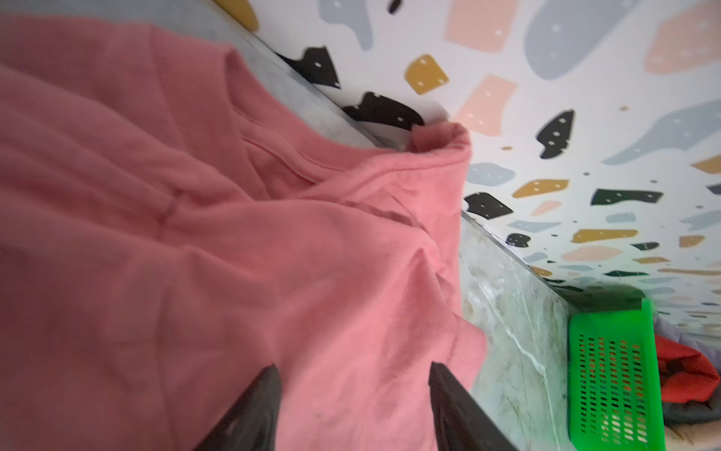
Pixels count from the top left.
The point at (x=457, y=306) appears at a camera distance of 7.8 inches.
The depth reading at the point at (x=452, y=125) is 6.4 inches.
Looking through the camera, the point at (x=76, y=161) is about 3.1 inches away.
